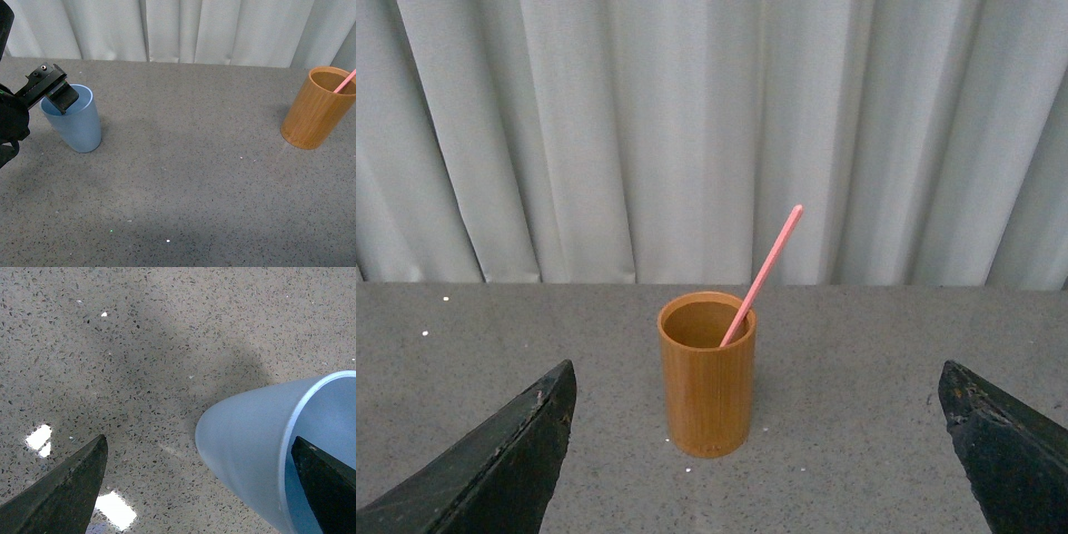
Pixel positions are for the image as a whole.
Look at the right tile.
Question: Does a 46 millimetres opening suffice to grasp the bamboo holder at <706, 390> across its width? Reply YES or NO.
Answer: NO

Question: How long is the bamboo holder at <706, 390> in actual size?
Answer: Maybe 150 millimetres.

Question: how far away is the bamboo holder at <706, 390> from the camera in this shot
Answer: Somewhere near 356 millimetres.

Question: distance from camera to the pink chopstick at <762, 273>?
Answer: About 371 millimetres from the camera.

